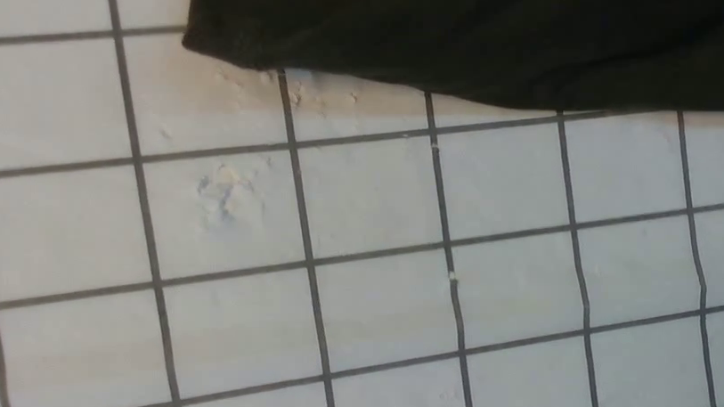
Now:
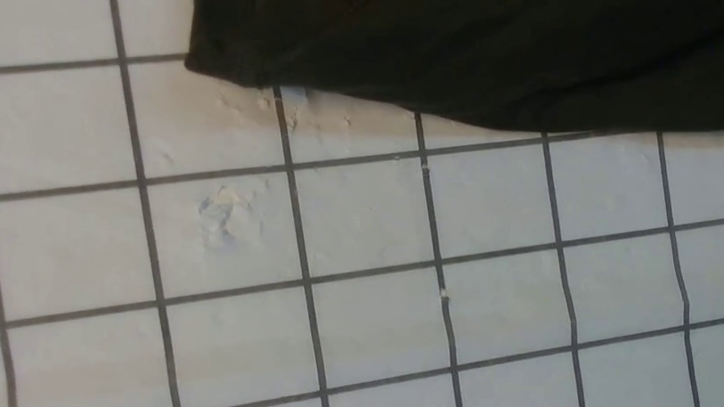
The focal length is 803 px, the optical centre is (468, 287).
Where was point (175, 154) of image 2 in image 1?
[173, 131]
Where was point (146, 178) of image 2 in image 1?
[142, 156]
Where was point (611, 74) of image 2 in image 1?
[630, 46]
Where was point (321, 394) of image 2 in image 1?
[325, 378]
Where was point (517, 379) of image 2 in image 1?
[526, 365]
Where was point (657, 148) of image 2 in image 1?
[677, 128]
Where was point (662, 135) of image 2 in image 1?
[682, 115]
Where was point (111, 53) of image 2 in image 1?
[105, 25]
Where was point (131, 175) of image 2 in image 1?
[126, 152]
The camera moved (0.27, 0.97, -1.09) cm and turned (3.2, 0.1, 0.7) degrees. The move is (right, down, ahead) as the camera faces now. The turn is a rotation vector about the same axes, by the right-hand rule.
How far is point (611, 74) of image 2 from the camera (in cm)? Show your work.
Same point in image 1: (630, 46)
Lens distortion: small
Corrected for the turn = (630, 46) rotated by (-3.2, -0.1, -0.7) degrees = (623, 92)
Parallax in y = 92 - 74 = 18 px
Pixels from centre = 92 - 287 = -195 px
Depth = (focal length × move down - pixels from centre × move ahead) / parallax = (803 × 0.97 - (-195) × (-1.09)) / 18 = (778.91 - 212.55) / 18 = 566.36 / 18 = 31.5 cm
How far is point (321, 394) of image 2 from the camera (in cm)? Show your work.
Same point in image 1: (325, 378)
Lens distortion: small
Corrected for the turn = (325, 378) rotated by (-3.2, -0.1, -0.7) degrees = (324, 426)
Parallax in y = 426 - 394 = 32 px
Pixels from centre = 426 - 287 = 139 px
Depth = (focal length × move down - pixels from centre × move ahead) / parallax = (803 × 0.97 - 139 × (-1.09)) / 32 = (778.91 - (-151.51)) / 32 = 930.42 / 32 = 29.1 cm
